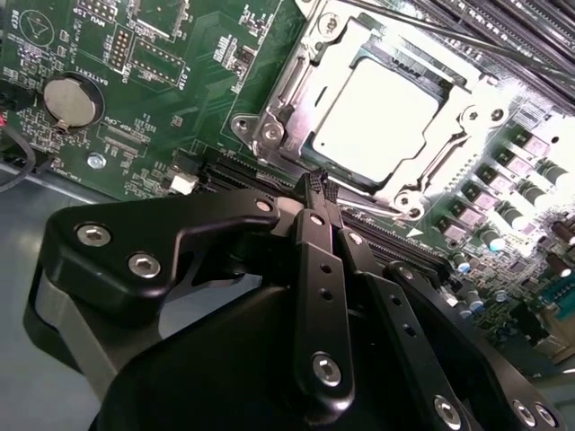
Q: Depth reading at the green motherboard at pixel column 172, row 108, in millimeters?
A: 150 mm
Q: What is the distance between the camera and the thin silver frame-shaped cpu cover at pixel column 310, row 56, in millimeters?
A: 135 mm
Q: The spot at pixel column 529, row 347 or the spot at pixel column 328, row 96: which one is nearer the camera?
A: the spot at pixel column 328, row 96
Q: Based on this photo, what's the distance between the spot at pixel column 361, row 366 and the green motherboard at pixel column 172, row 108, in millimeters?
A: 124 mm
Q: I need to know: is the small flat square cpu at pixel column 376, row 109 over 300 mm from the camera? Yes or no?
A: no
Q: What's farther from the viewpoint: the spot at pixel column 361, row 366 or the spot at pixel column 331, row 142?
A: the spot at pixel column 331, row 142
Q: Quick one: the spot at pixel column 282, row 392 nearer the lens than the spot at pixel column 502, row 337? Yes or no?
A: yes
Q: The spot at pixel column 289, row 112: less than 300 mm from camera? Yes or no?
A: yes
